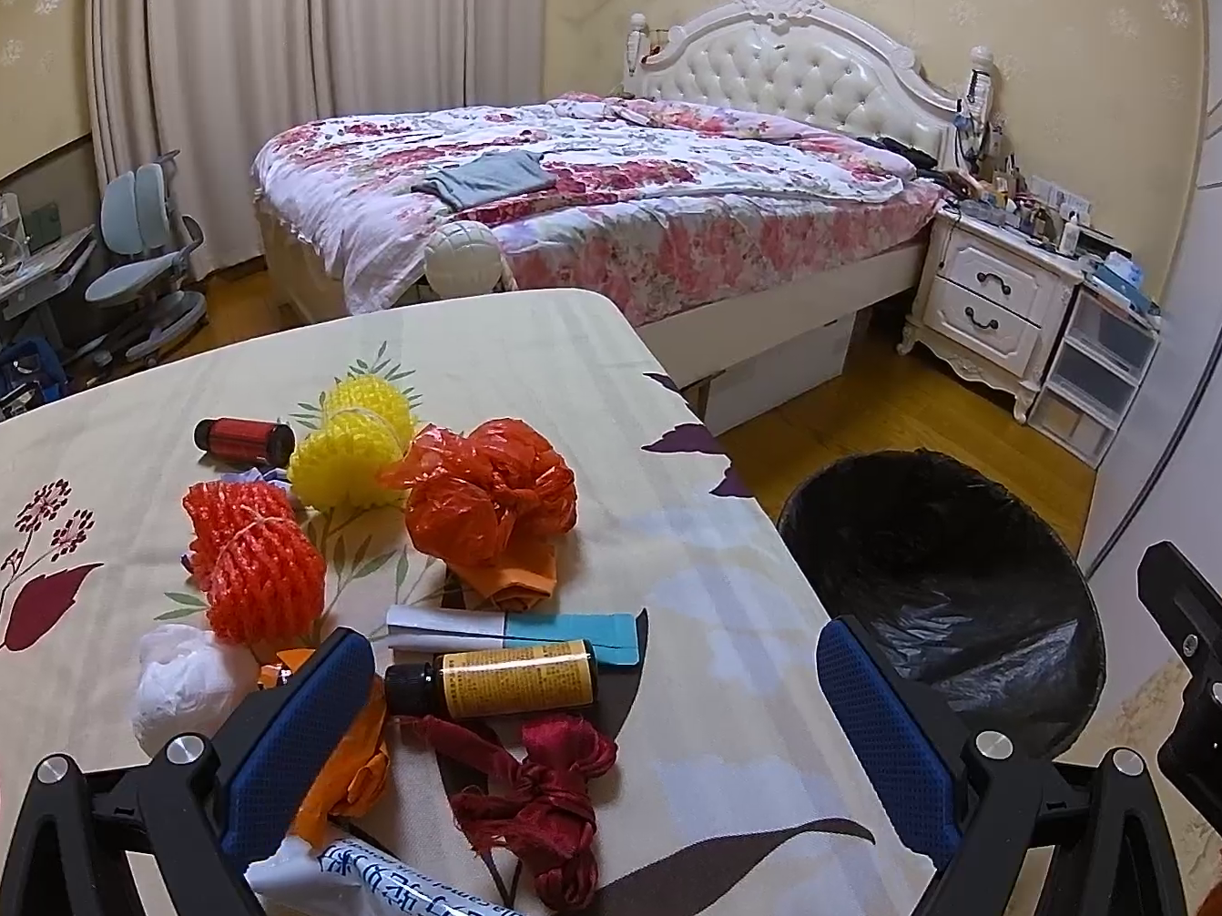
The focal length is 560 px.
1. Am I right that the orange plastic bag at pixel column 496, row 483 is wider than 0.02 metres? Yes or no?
yes
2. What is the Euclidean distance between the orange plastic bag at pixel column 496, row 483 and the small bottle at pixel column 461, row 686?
about 0.077 metres
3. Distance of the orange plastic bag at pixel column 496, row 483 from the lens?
about 0.208 metres
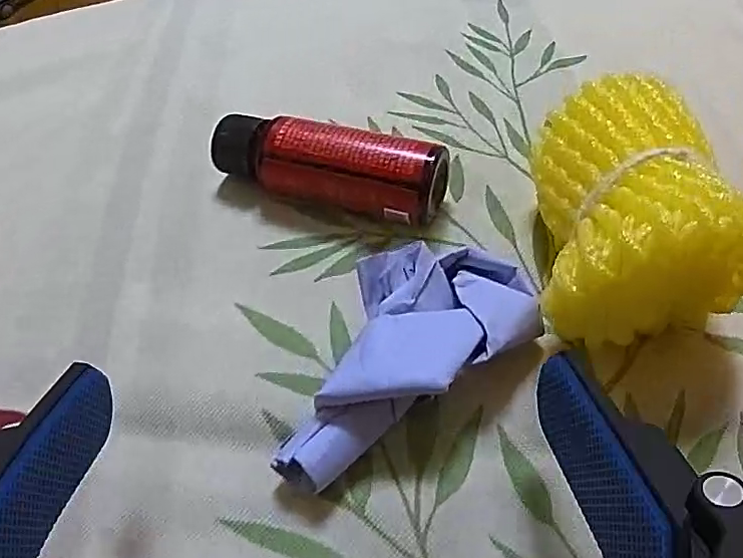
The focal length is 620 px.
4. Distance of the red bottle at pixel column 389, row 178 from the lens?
about 0.164 metres
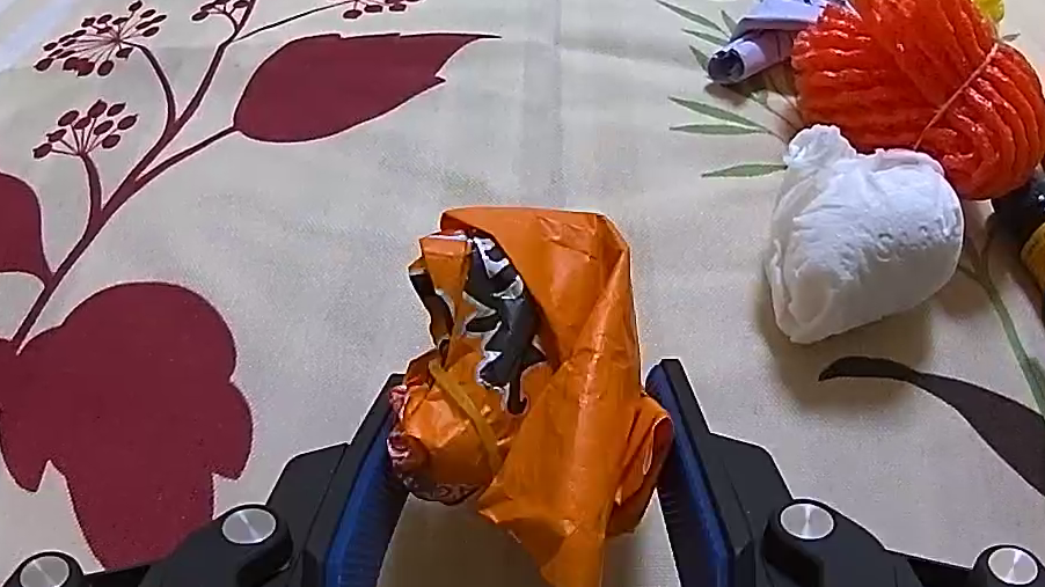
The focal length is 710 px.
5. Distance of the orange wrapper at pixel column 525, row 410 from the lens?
about 0.096 metres
